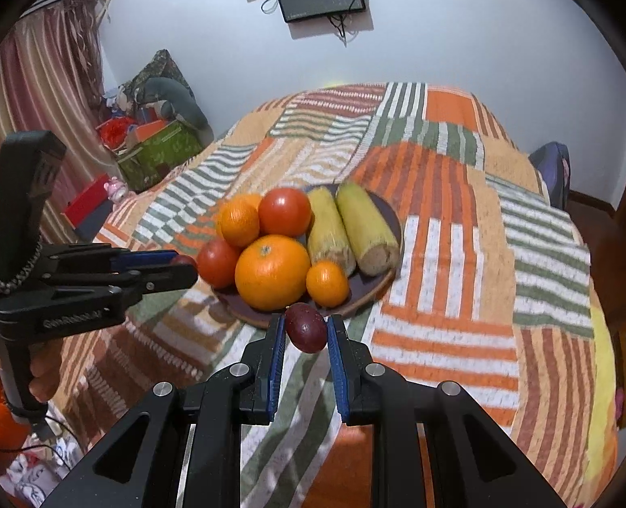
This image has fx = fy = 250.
(1) Find the depth of the dark red grape @ (305,327). Answer in inches. A rough figure will do.
Solution: 4 in
(2) Find the depth of the brown plate @ (371,287). Answer in inches. A rough figure will do.
Solution: 7 in
(3) Find the depth of the quilted patchwork bedspread @ (451,253). Answer in inches. A rough figure will do.
Solution: 8 in
(4) Find the depth of the point at (108,285). Answer in inches. A rough figure will do.
Solution: 4 in
(5) Find the depth of the point at (242,51). Answer in inches. A rough figure will do.
Solution: 40 in
(6) Find the depth of the point at (411,296). Answer in inches. A rough figure will do.
Solution: 7 in
(7) Who's farther from the camera here, the point at (395,362) or the point at (459,268)?
Solution: The point at (459,268)
